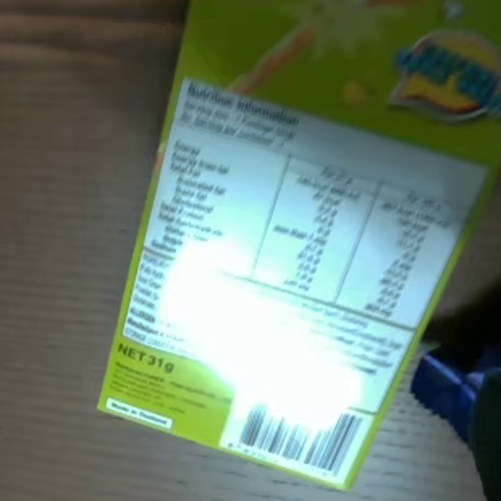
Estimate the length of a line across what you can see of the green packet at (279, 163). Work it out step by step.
Real size: about 7.7 cm
Edge pixels: (165, 126), (471, 226)
Size in the image = sqrt((471 - 165)^2 + (226 - 126)^2) = 322 px
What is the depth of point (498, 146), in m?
0.118
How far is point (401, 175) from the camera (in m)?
0.122
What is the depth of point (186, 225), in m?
0.131
